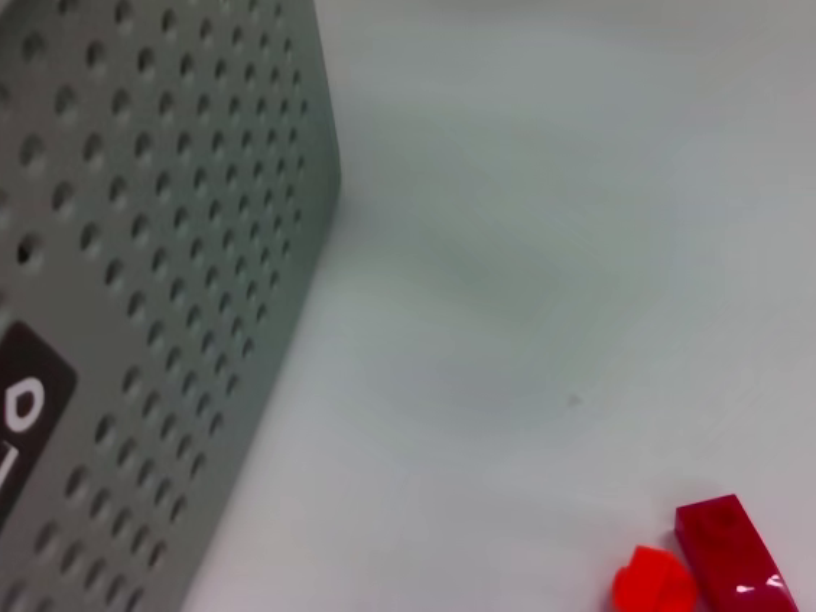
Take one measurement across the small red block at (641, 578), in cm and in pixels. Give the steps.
Actual span ≈ 1.8 cm
Opposite edges: (614, 578), (692, 578)
Span in the image = 692 - 614 = 78 px
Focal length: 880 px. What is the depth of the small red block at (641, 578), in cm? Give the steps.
Distance = focal length * actual span / span in the image = 880 * 1.8 / 78 = 20.3 cm
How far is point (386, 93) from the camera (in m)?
0.314
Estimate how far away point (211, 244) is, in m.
0.184
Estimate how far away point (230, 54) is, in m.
0.180
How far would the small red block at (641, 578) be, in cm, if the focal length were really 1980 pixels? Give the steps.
Distance = focal length * actual span / span in the image = 1980 * 1.8 / 78 = 45.7 cm
